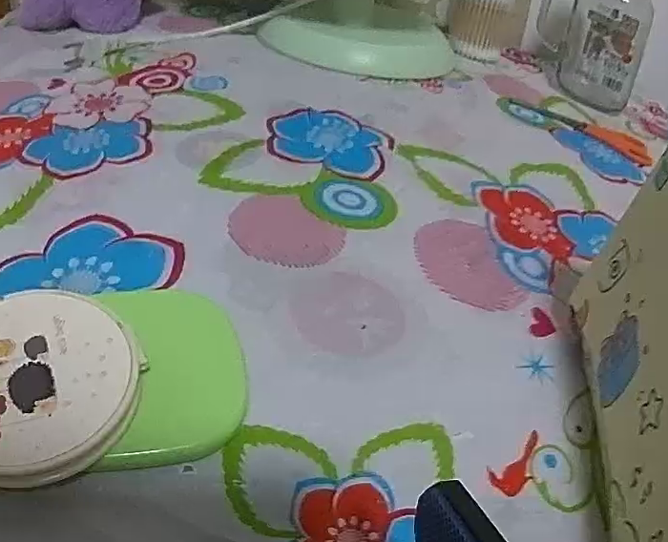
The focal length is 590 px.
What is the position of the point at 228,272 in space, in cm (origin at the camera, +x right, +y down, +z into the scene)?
(-4.3, 0.1, 23.6)

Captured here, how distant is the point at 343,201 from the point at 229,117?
4.08 inches

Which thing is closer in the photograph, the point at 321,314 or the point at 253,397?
the point at 253,397

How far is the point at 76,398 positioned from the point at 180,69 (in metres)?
0.308

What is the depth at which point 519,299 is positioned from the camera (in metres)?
0.256

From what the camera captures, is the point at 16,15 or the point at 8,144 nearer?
the point at 8,144

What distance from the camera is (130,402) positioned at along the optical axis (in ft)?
0.534

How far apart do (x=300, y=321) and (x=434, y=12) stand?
0.476 m

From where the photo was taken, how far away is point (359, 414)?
0.193 metres

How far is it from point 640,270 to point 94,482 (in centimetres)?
19.3

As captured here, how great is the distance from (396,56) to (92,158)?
259 millimetres

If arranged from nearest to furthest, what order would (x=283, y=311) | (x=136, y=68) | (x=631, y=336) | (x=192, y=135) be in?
(x=631, y=336), (x=283, y=311), (x=192, y=135), (x=136, y=68)

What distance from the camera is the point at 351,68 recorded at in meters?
0.435

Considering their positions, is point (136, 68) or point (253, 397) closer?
point (253, 397)

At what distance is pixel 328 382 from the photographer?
202 millimetres

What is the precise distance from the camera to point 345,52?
0.435 m

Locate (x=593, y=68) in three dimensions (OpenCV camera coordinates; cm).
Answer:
(24.1, -18.1, 47.3)

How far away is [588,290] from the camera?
226 millimetres

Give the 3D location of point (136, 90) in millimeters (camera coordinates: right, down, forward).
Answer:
(-126, -123, 364)

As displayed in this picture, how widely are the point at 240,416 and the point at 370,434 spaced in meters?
0.044

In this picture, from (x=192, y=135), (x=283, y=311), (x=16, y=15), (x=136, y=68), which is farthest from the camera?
(x=16, y=15)

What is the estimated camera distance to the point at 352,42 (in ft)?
1.429

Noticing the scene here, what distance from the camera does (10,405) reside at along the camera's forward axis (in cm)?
15.1
